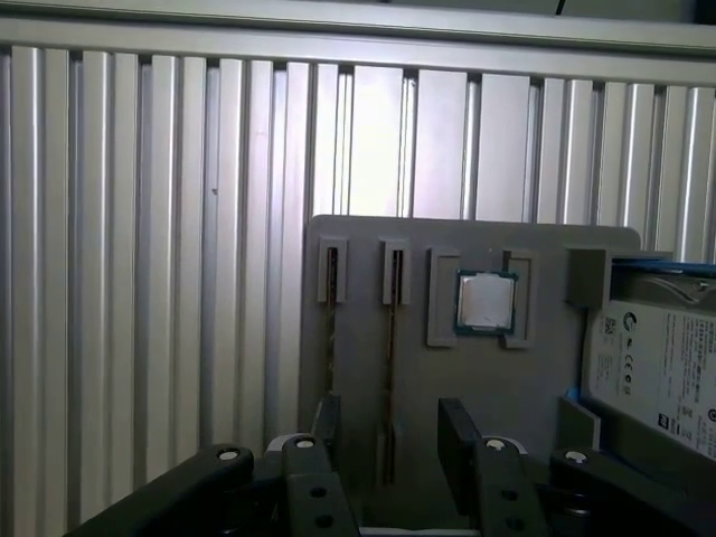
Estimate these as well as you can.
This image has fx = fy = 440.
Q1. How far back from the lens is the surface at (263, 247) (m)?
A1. Depth: 0.268 meters.

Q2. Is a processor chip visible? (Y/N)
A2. Y

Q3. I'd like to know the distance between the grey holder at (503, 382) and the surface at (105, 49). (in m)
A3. Approximately 0.309 meters.

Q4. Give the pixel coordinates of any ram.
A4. (388, 358)

